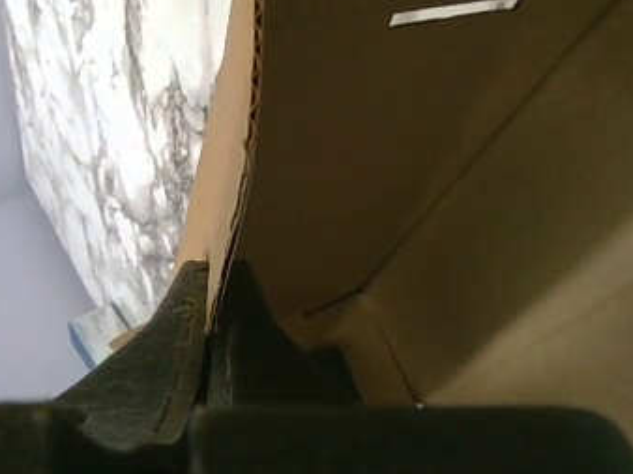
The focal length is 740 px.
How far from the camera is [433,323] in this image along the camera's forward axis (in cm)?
24.0

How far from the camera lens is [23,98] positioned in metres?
0.708

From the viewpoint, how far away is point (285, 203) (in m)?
0.184

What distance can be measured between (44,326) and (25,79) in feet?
0.996

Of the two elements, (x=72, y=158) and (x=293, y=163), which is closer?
(x=293, y=163)

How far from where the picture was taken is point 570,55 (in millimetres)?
168

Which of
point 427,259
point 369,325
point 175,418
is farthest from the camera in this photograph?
point 369,325

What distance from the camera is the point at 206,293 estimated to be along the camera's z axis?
0.125 meters

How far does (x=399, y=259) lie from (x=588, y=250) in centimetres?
7.1

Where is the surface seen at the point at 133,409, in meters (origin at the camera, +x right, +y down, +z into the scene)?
(-0.020, 0.018, 0.078)

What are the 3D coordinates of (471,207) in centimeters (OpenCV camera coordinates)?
(4.3, -0.9, 21.0)

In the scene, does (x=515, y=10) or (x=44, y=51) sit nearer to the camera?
(x=515, y=10)

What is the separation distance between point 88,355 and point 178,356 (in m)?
0.639

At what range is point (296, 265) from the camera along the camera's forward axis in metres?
0.218

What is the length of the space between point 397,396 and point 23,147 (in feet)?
2.254

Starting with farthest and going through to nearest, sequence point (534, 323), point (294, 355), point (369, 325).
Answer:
point (369, 325), point (534, 323), point (294, 355)

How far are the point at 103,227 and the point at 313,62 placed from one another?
0.533 meters

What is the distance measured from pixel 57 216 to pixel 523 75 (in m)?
0.722

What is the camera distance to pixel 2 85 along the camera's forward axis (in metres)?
0.732

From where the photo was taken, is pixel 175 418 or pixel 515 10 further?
pixel 515 10

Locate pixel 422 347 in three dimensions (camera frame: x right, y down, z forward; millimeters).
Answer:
(34, 36, 248)

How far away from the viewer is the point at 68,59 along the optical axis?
52.3 centimetres

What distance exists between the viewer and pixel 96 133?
1.776ft
